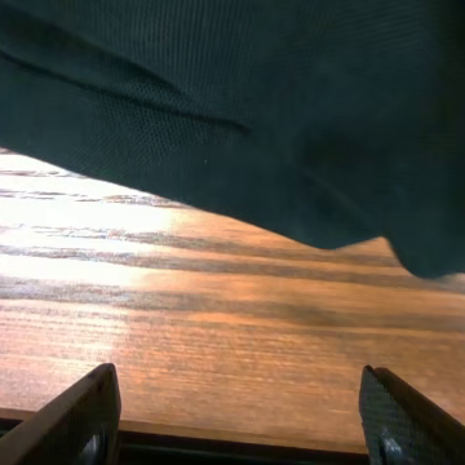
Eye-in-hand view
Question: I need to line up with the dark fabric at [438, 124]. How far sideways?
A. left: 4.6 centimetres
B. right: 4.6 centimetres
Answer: B.

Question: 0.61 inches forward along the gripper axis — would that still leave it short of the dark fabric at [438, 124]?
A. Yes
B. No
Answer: A.

